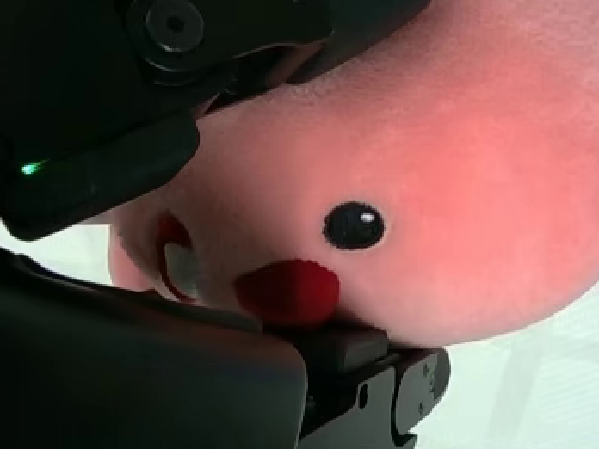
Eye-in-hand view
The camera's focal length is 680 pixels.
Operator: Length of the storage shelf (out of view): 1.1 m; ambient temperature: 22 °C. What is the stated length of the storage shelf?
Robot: The stated length of the storage shelf is 1.1 m.
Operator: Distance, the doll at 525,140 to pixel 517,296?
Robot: 3.1 cm
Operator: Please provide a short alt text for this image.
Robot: Pink plush toy beside a black gripper
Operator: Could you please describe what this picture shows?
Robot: The picture shows a close view of a pink plush toy with a black eye and a red patch, positioned between the dark jaws of a gripper above a pale surface.
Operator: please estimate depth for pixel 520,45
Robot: 11.8 cm
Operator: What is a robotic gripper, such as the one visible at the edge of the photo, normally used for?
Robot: It is normally used for grasping, holding and moving objects.
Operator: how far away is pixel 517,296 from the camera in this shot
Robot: 13.2 cm
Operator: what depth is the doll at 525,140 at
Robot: 12.1 cm
